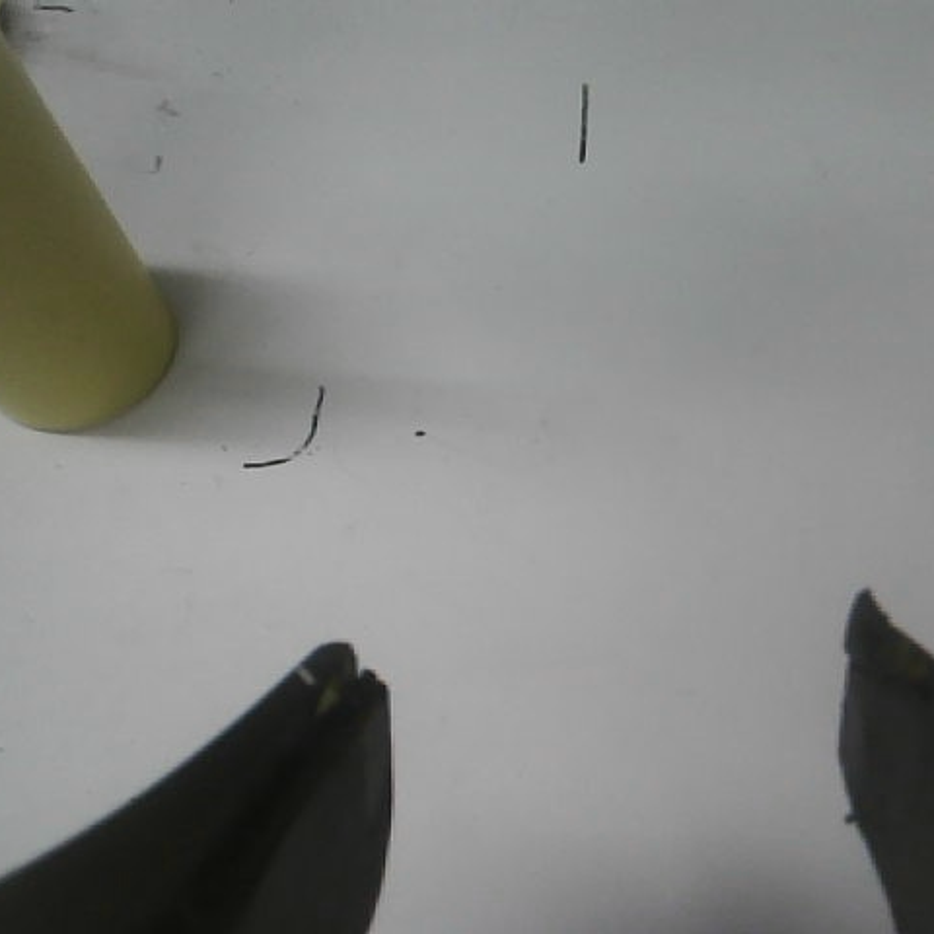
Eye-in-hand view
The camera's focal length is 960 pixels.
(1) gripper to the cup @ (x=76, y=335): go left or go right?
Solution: Left, that's it.
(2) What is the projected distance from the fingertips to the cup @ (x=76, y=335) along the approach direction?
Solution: Estimated 6.6 inches.
